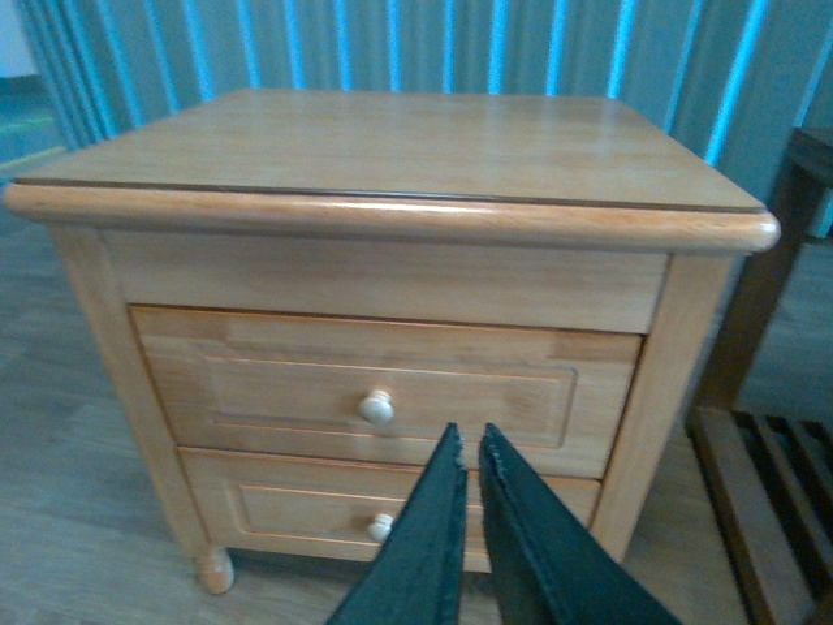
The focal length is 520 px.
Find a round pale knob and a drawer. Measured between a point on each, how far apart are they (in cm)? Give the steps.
Round pale knob: at (378, 409), depth: about 38.5 cm
Drawer: at (247, 380), depth: about 40.2 cm
Offset across the image: about 10.4 cm
Depth offset = 40.2 - 38.5 = 1.7 cm
Distance = sqrt(offset across the image^2 + depth offset^2) = sqrt(10.4^2 + 1.7^2) = 10.5 cm
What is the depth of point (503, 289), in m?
0.335
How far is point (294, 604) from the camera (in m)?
0.595
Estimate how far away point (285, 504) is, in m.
0.489
